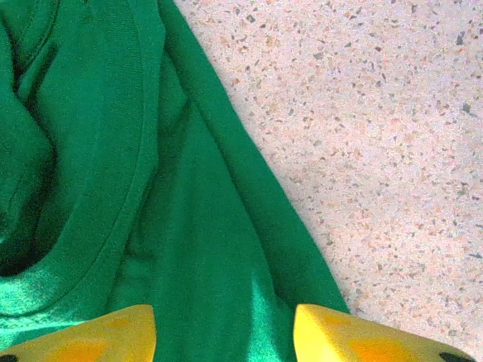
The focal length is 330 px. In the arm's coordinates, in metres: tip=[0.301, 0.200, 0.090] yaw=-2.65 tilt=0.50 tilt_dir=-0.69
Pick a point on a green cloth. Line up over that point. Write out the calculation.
Green cloth: pixel (114, 185)
Where the gripper would land: (249, 276)
Offset right in the image: about -0.052 m
Offset up in the image: about 0.041 m
Image right, in the arm's axes = (cos(yaw), sin(yaw)) = (cos(-2.65), sin(-2.65)) = (-0.882, -0.472)
Image up, in the arm's axes = (-sin(yaw), cos(yaw)) = (0.472, -0.882)
Move = offset right * image right + offset up * image up = -0.052 * (-0.882, -0.472) + 0.041 * (0.472, -0.882) = (0.065, -0.012) m
Target = tip + move = (0.301, 0.200) + (0.065, -0.012) = (0.366, 0.188) m
Length of the move = sqrt(0.065^2 + (-0.012)^2) = 0.066 m
Lined up to begin with (within 0.02 m)? 0.066 >= 0.02, so no
